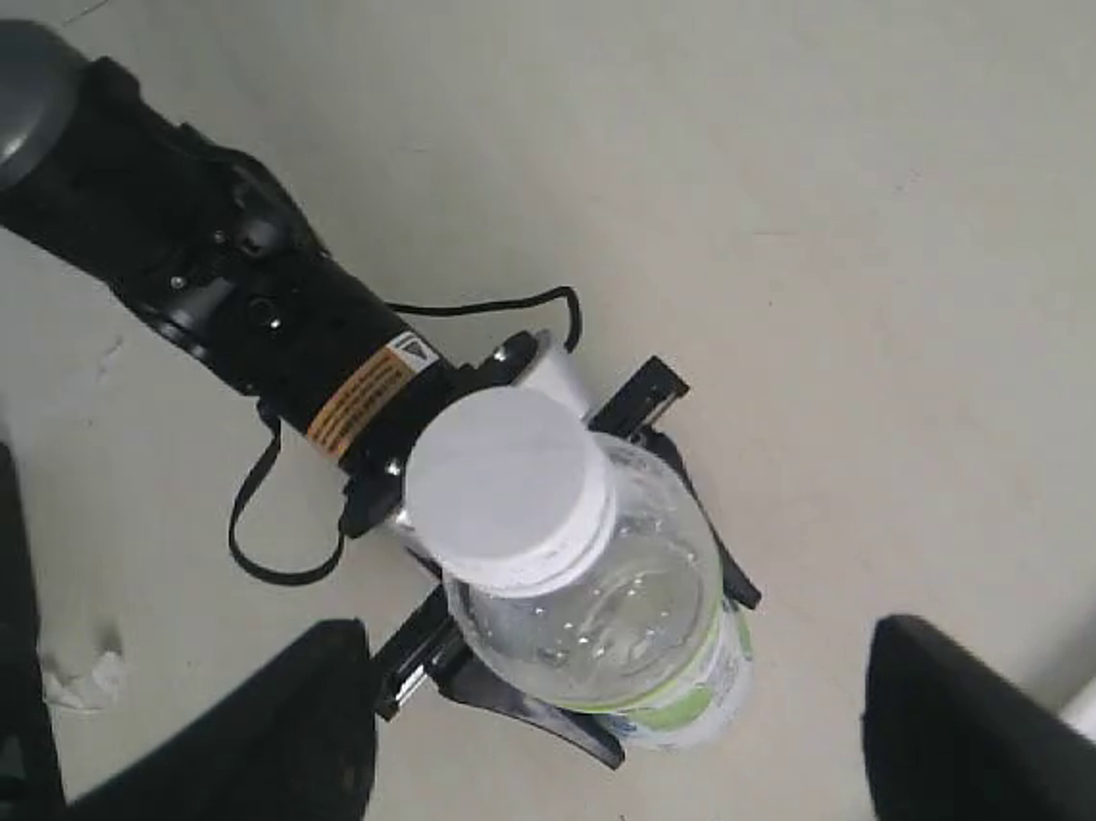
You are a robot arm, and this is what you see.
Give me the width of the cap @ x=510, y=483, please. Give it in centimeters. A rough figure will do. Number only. 4
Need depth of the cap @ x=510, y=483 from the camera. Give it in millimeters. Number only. 182
